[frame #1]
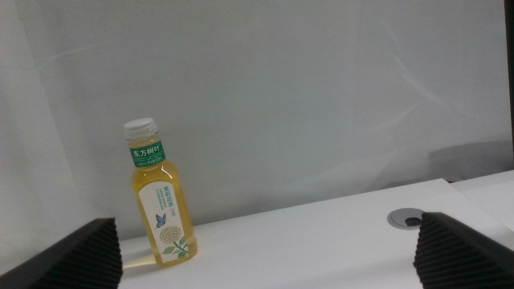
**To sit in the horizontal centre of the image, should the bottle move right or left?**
right

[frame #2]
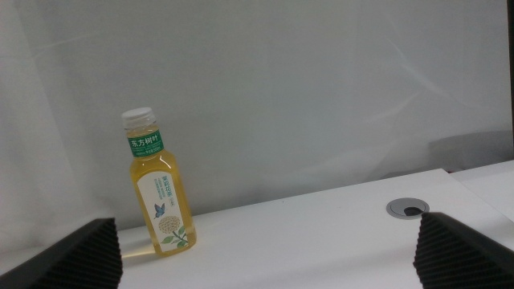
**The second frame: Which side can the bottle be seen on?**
left

